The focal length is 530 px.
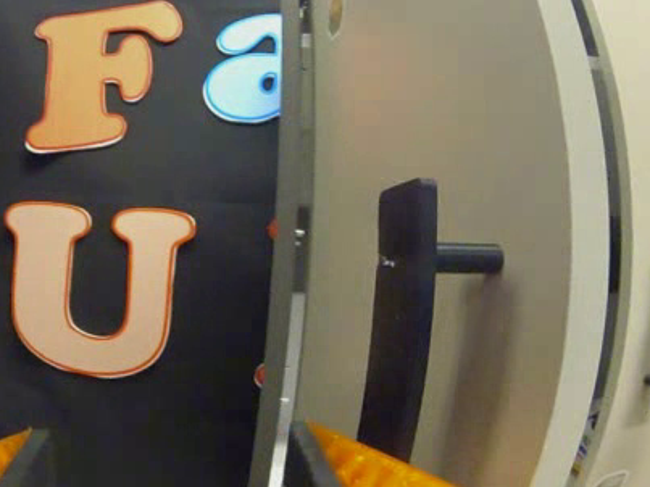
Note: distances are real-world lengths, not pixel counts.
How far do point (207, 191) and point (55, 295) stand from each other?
32.6cm

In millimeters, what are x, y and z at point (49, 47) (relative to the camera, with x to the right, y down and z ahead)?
(-494, -415, 788)

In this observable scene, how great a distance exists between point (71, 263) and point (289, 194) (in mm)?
566

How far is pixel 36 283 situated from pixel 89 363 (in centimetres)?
18.2

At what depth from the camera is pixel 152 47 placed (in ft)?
2.668

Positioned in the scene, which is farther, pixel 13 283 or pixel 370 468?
pixel 13 283

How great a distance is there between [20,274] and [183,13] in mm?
614

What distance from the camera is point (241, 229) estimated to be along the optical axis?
2.653 feet

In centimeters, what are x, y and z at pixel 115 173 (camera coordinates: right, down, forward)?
(-34.1, -13.0, 78.7)

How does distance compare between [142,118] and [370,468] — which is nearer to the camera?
[370,468]

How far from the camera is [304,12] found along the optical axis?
388 mm

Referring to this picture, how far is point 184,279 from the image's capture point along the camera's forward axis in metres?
0.799

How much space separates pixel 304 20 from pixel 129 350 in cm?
64.8

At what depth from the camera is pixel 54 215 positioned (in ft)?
2.500

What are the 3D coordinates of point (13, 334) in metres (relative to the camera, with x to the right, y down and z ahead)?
(-0.528, 0.196, 0.769)

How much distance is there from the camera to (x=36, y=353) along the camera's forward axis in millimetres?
771

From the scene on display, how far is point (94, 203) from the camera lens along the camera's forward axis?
782 mm

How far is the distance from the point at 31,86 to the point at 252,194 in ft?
1.531

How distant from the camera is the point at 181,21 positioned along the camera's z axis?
0.828m

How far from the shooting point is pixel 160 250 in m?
0.786
